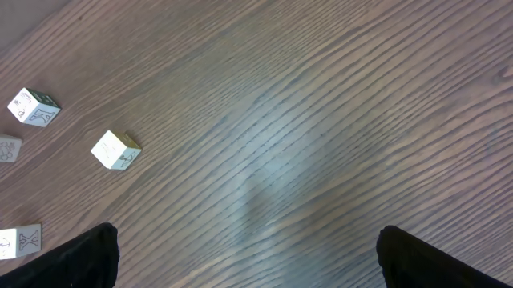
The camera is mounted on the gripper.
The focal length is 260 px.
Q1. In this image, how far are the gripper's fingertips from the brown drawing near (26, 240)? Round it.
A1. 32 centimetres

